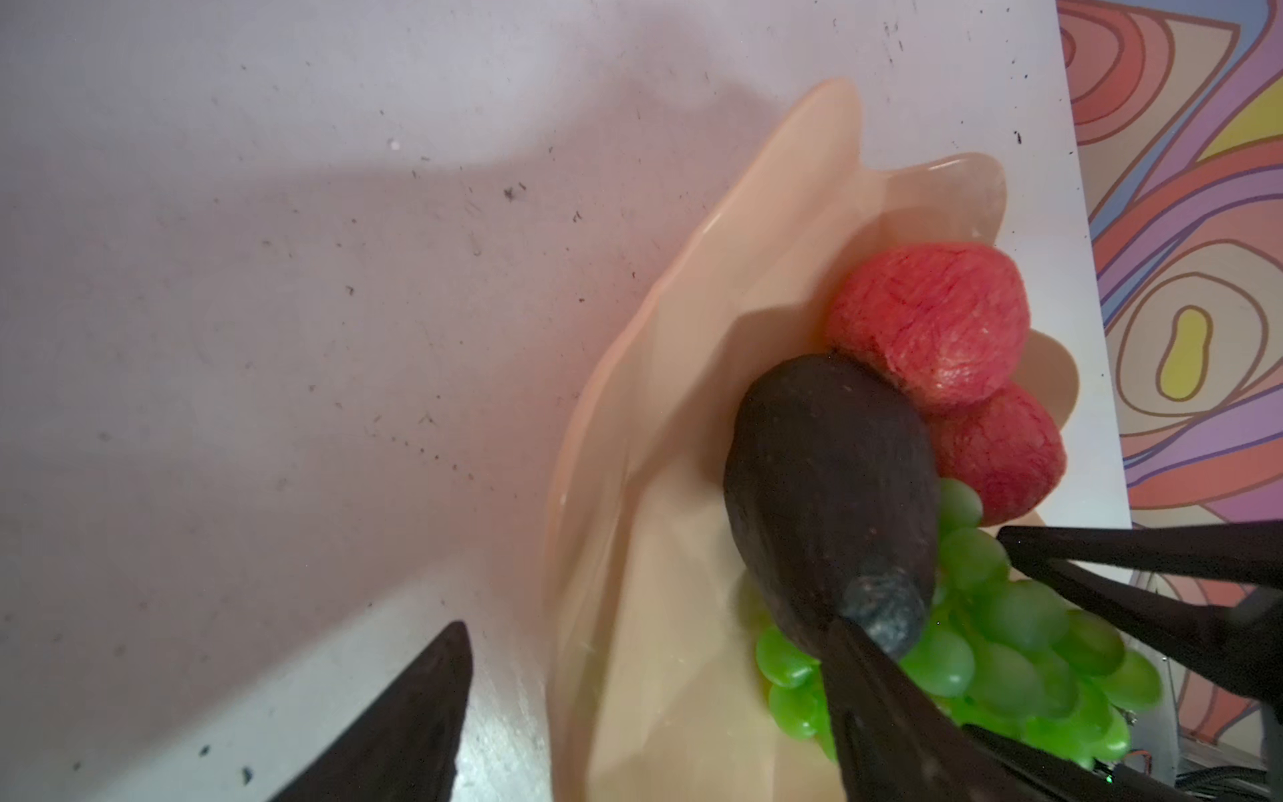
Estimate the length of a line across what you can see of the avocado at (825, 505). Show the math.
Physical size ~ 5.9 cm
Endpoints: (725, 505), (937, 506)
Size in pixels = sqrt((937 - 725)**2 + (506 - 505)**2) = 212 px
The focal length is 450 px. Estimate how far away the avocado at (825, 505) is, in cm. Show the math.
Distance = focal length * physical size / size in pixels = 450 * 5.9 / 212 = 12.5 cm
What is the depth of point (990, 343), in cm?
14.1
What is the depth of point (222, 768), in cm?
9.6
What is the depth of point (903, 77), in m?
0.257
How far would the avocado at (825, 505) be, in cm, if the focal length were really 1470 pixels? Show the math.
Distance = focal length * physical size / size in pixels = 1470 * 5.9 / 212 = 40.9 cm
